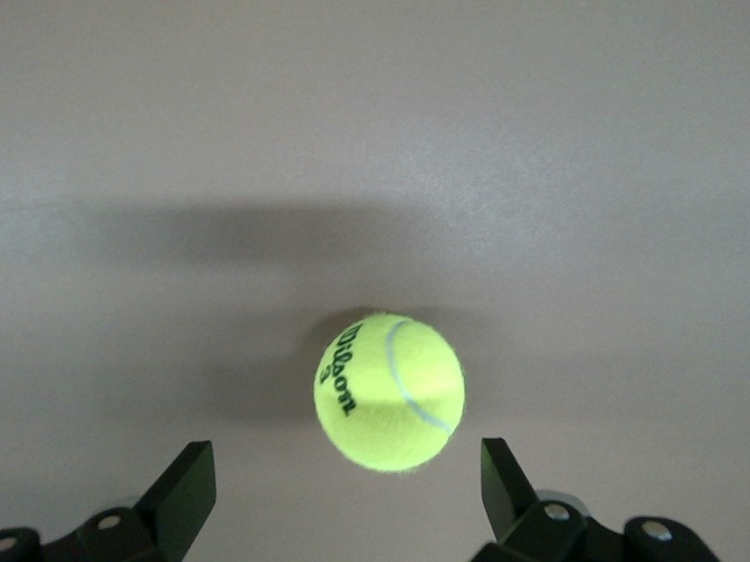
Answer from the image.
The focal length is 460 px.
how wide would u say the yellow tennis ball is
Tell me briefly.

roughly 2.6 in

